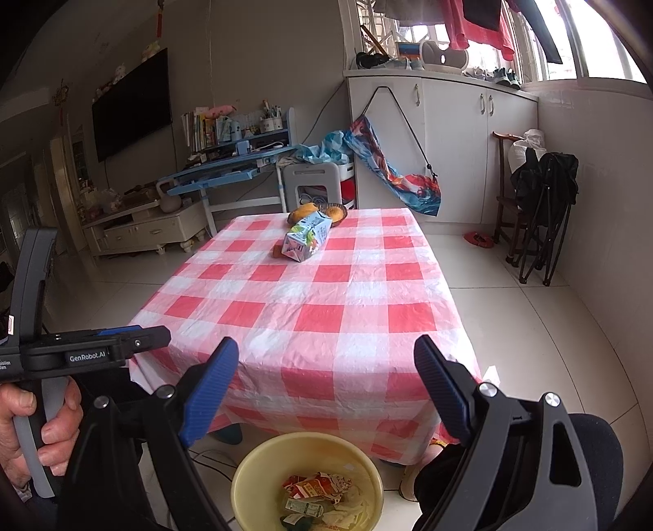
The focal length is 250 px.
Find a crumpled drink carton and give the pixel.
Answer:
(307, 242)

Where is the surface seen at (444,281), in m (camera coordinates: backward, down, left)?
(-0.341, 0.011, -0.175)

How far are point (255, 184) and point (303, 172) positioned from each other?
483 millimetres

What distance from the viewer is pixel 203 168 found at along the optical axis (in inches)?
43.57

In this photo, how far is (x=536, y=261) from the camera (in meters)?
0.937

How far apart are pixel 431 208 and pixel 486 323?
2.428 ft

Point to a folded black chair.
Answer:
(543, 204)

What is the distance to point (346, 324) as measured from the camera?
296mm

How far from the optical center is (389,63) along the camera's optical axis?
3.301 feet

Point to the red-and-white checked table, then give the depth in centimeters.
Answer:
(318, 302), 33.8 centimeters

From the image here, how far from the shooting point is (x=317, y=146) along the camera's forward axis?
4.169ft

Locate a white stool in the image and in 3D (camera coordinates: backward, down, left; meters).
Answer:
(312,184), at (-1.343, -0.502, 0.073)

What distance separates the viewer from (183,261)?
4.946 feet

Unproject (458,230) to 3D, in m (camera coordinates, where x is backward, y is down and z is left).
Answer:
(-1.405, -0.271, -0.834)

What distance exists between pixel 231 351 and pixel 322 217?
1.371ft

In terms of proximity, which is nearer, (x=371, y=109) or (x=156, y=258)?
(x=371, y=109)

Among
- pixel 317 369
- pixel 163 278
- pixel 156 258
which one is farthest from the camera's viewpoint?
pixel 156 258

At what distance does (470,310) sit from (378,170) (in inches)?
33.03

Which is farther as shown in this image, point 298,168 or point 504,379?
point 298,168

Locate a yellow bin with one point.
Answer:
[245,486]

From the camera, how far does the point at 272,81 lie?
4.109ft

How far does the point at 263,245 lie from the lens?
52.4cm
